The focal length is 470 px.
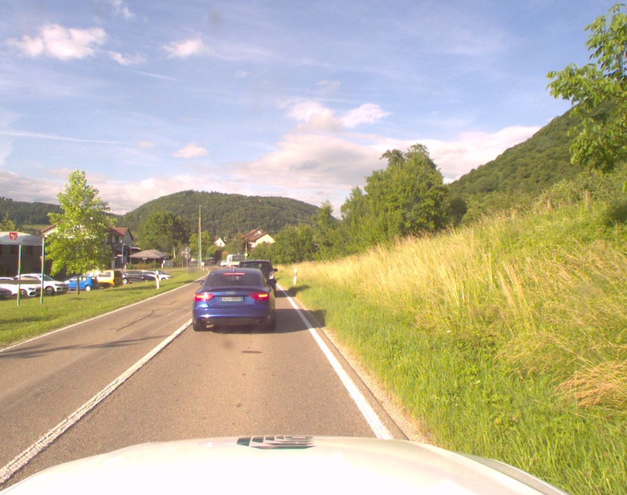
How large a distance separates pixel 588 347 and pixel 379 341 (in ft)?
9.47

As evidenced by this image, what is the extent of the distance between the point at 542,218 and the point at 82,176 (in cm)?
2612

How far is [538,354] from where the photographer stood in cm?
470

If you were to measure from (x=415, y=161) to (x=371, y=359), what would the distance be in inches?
1410

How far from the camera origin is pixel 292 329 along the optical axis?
10.2 metres

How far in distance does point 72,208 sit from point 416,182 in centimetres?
2448

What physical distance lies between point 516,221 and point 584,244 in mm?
5936

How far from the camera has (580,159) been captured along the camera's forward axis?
9.43m

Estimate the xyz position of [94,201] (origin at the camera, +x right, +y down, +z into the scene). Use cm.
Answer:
(-1401, -287, 2843)

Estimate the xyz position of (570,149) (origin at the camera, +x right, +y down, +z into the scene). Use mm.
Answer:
(4590, -1751, 9021)

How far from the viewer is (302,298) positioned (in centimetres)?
1777

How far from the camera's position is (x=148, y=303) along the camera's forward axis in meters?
16.8

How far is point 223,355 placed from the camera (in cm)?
737

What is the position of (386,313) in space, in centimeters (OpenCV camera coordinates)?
(164, 152, 1097)

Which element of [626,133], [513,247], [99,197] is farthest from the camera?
[99,197]

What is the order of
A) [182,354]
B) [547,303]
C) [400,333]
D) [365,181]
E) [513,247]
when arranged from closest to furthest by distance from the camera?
[547,303]
[182,354]
[400,333]
[513,247]
[365,181]

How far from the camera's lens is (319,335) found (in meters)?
9.52

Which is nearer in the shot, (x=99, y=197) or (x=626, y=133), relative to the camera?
(x=626, y=133)

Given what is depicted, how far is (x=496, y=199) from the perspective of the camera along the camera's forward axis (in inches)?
2719

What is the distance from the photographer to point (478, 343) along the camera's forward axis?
729 centimetres

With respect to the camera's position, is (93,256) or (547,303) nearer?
(547,303)

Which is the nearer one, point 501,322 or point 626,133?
point 501,322

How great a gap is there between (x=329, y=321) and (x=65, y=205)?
77.2 ft
